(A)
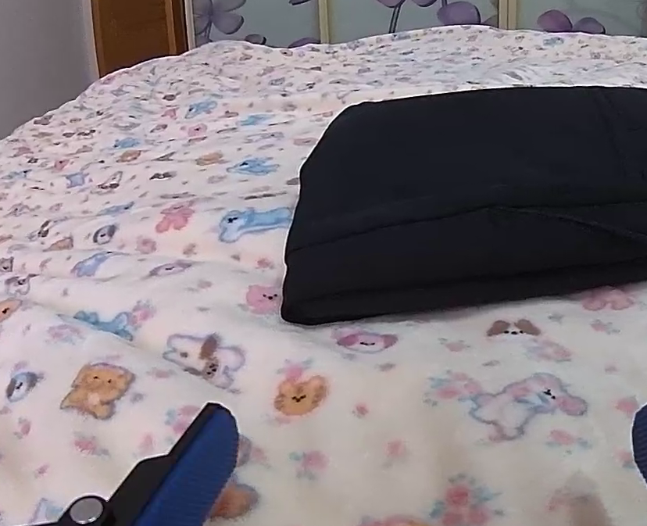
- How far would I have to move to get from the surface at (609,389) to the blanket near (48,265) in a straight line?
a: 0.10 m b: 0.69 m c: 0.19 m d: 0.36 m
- d
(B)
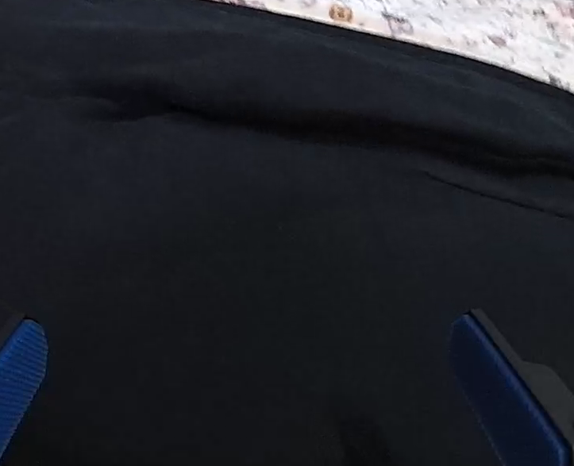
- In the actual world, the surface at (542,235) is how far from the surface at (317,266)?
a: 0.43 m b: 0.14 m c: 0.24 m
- b
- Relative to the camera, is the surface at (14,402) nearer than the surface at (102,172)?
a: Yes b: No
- a
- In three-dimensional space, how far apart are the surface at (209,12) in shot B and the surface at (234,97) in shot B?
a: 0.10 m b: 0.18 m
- b
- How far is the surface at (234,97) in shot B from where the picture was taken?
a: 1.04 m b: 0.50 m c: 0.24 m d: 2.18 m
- c
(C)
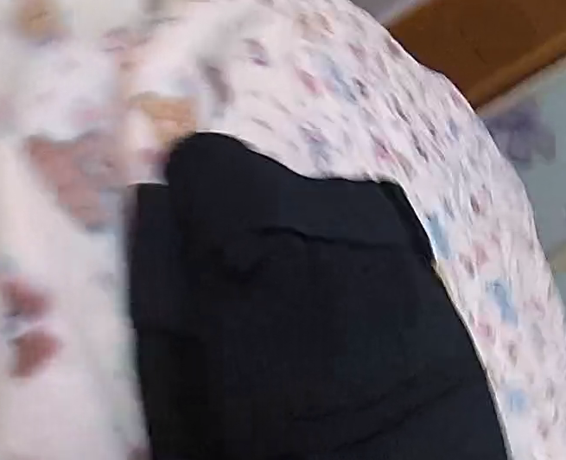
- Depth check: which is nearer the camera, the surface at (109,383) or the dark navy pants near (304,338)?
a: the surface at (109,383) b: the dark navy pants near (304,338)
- a
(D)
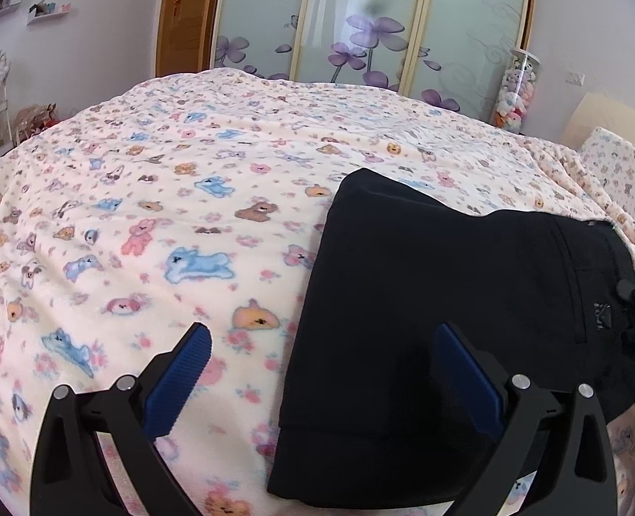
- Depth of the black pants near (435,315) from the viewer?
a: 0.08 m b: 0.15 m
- b
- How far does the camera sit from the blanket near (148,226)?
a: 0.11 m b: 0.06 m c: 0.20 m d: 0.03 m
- c
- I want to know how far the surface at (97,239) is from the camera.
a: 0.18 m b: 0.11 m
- a
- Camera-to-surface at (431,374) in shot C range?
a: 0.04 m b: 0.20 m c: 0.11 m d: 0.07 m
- b
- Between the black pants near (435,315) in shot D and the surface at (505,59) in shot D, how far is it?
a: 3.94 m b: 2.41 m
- b
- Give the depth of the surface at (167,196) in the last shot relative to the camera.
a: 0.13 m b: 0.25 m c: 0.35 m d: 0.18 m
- b
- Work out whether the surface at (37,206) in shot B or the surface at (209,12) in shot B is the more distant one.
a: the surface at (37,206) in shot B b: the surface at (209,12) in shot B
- b
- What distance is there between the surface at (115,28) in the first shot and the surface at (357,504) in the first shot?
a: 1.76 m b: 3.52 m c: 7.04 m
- b
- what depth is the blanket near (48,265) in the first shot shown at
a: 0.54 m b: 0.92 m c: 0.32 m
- c
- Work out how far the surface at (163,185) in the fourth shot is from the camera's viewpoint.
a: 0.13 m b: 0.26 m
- b
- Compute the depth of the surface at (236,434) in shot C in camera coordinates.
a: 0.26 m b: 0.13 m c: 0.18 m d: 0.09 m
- b
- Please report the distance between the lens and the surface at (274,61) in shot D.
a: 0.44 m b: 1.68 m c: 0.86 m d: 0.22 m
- b
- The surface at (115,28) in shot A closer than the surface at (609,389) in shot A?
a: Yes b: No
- b
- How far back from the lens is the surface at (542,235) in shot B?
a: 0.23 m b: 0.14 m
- a
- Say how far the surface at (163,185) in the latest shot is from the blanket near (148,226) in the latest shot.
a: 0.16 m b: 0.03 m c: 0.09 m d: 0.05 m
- c
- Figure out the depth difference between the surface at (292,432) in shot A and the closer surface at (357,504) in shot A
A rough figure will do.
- 0.03 m
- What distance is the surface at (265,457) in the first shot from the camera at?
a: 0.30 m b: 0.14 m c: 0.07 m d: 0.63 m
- b
